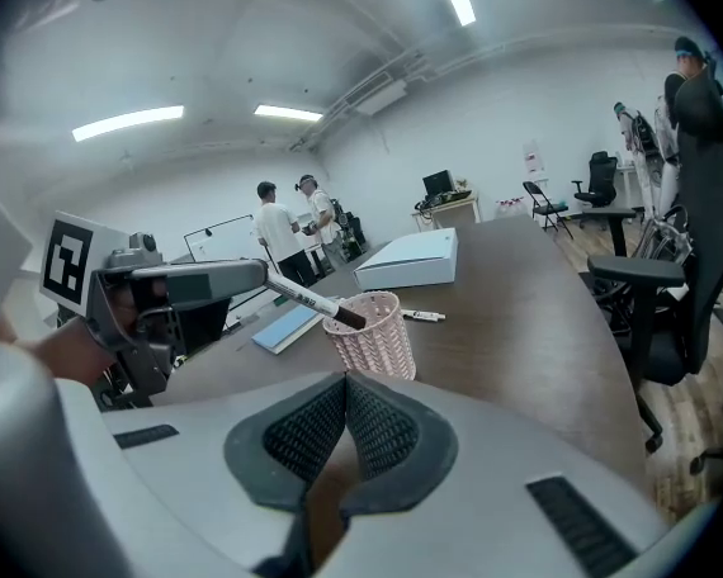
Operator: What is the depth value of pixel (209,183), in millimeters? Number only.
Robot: 2466
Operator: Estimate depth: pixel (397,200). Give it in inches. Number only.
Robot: 145.7
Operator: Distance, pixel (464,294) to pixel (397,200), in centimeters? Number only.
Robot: 386.7
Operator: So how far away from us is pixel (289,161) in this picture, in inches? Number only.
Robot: 144.0
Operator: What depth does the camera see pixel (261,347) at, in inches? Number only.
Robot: 16.2
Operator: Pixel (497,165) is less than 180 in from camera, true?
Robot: yep
